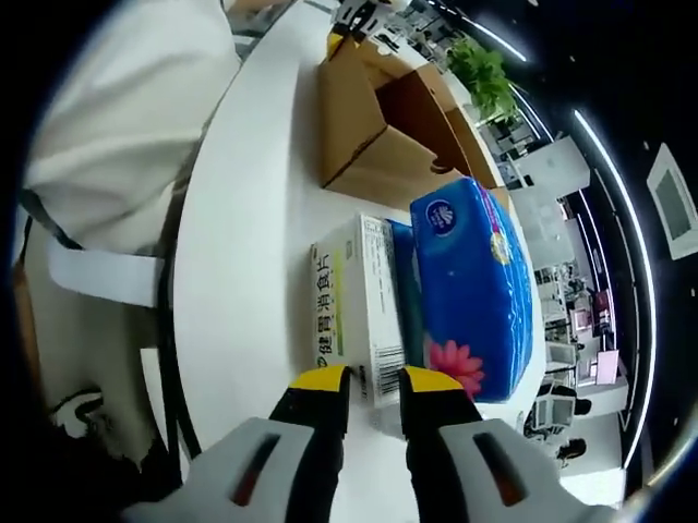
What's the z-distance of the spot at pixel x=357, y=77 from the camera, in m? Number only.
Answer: 0.18
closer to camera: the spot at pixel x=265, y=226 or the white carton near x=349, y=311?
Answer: white carton near x=349, y=311
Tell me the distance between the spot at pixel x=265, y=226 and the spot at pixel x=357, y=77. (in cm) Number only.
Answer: 18
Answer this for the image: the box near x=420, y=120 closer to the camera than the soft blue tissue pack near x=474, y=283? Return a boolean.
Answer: False
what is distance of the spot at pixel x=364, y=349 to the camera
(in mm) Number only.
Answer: 121
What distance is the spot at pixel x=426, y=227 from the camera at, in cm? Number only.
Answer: 14
